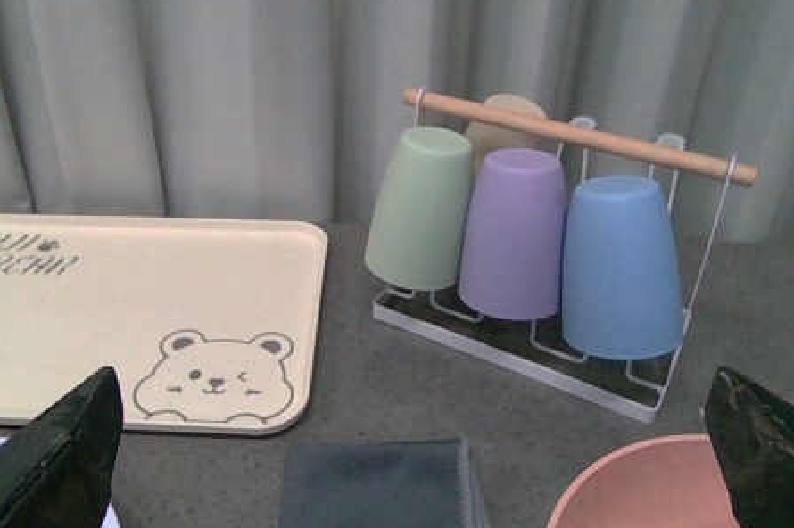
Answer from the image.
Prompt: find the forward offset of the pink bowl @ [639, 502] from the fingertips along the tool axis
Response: 0.171 m

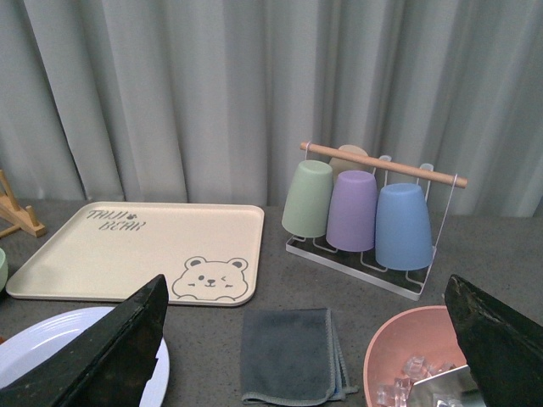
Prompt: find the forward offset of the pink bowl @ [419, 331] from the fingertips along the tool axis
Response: 0.175 m

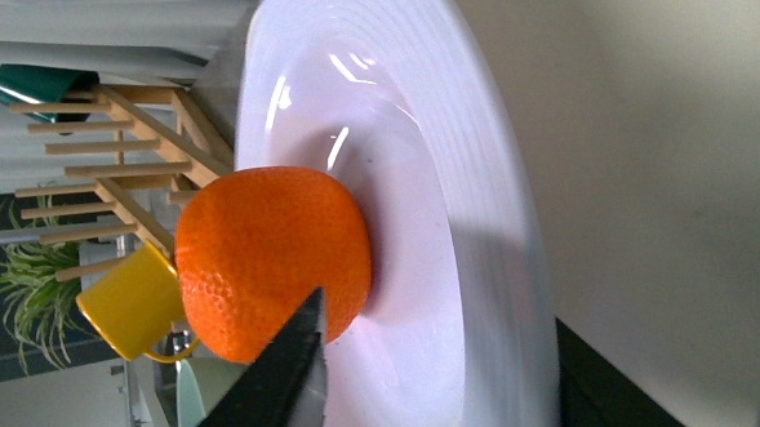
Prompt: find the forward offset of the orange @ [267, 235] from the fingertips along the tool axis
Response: 0.062 m

